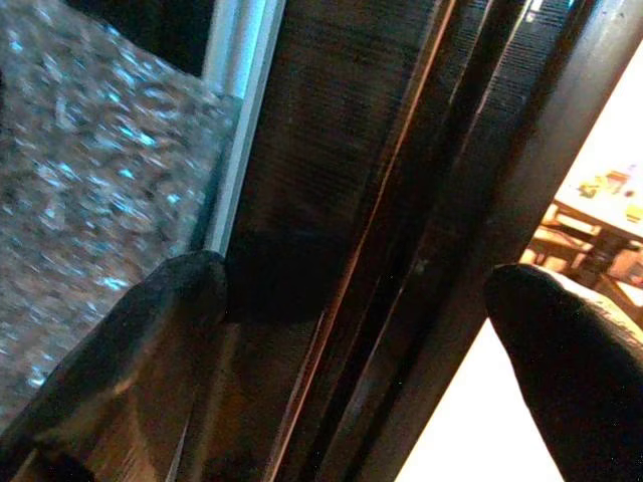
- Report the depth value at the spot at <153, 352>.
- In this image, the depth of the spot at <153, 352> is roughly 6.0 centimetres.
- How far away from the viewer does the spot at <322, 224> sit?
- In this image, the depth of the spot at <322, 224> is roughly 9.2 centimetres.
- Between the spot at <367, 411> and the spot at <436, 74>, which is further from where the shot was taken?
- Of the spot at <436, 74> and the spot at <367, 411>, the one with the larger depth is the spot at <367, 411>.
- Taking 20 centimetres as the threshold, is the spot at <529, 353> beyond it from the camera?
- No.
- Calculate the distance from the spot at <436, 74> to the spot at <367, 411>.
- A string stretched from the spot at <436, 74> to the spot at <367, 411> would measure 9.7 centimetres.
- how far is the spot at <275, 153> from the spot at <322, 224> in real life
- The direct distance between the spot at <322, 224> and the spot at <275, 153> works out to 2.0 centimetres.
